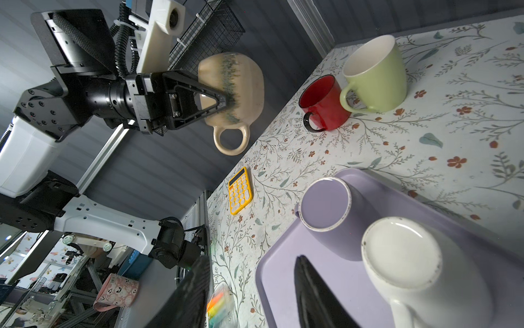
Query: Tool tip moves 70 centimetres along its heading. Still short of the red mug @ <322, 102> afterwards? (Y/N)
Result: N
Query: Let me know the depth of the beige mug @ <232, 85>.
Result: roughly 23.2 centimetres
Query: How much left-right adjustment before the fingers are lined up with the red mug @ <322, 102>?
Result: right by 14.7 centimetres
Query: Aligning with the beige mug @ <232, 85>. Lateral correction? Vertical correction?
Result: left by 2.3 centimetres / up by 6.2 centimetres
Query: Gripper vs the red mug @ <322, 102> in the camera picture: move up or move down to point straight at it?
Result: up
